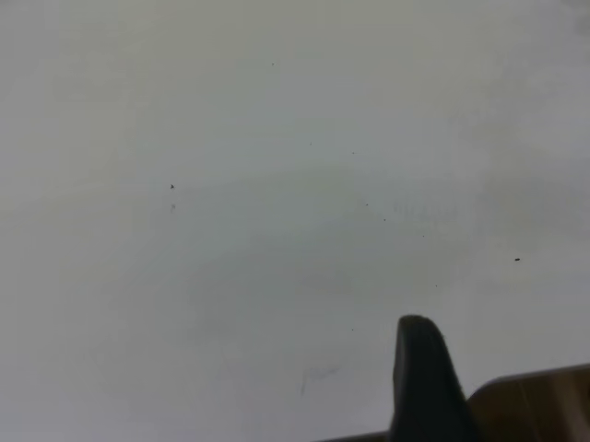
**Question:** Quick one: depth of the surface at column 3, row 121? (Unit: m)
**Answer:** Maybe 0.537 metres.

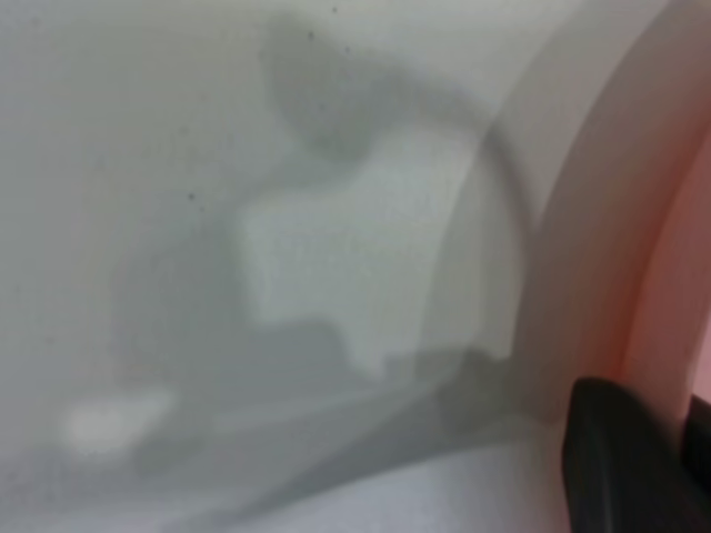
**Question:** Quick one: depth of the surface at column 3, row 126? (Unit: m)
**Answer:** Maybe 0.091 metres.

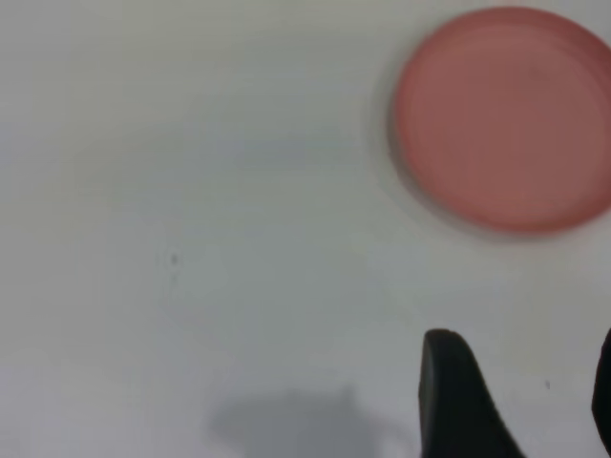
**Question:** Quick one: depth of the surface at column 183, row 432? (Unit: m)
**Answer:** Maybe 0.427 metres.

